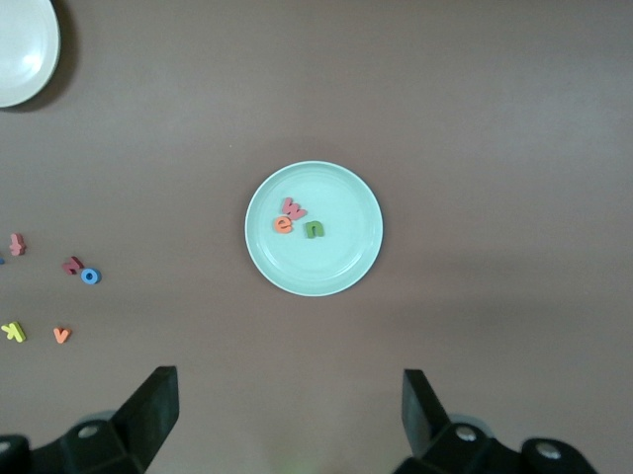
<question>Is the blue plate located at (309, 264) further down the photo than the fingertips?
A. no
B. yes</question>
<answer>A.</answer>
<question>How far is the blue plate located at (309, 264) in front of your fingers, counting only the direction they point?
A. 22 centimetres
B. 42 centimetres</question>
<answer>B.</answer>
